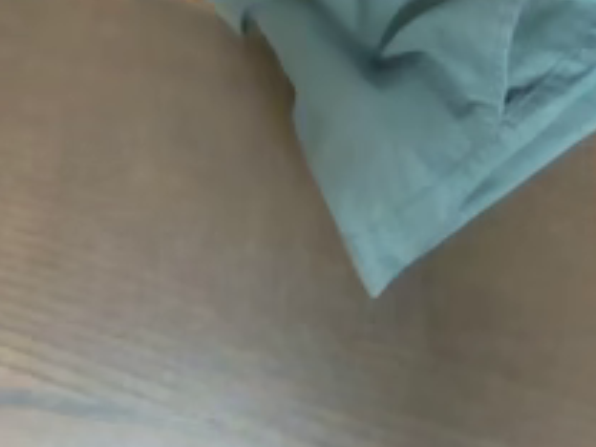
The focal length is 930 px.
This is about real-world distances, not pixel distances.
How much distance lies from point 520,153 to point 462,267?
2.41 inches

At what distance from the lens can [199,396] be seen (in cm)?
43.4

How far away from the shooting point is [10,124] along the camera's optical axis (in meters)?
0.445

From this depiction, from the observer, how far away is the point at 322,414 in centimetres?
43.5

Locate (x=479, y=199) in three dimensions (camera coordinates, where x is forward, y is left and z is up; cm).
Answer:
(44.1, -8.8, 1.2)

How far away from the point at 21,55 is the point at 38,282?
106mm

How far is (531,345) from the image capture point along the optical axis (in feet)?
1.451

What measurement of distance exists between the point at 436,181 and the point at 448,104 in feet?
0.115

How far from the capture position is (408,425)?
0.436 m

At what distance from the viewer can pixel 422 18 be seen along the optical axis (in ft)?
1.347

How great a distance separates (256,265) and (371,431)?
0.091m

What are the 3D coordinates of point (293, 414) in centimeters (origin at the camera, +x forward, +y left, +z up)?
(43.4, 0.0, -8.4)

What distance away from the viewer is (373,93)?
15.63 inches

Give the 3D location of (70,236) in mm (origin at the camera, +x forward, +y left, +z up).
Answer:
(440, 101, -4)

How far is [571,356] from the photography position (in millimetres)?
442

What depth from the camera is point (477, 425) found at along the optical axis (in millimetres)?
437

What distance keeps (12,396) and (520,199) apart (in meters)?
0.247

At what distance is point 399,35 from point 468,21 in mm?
32
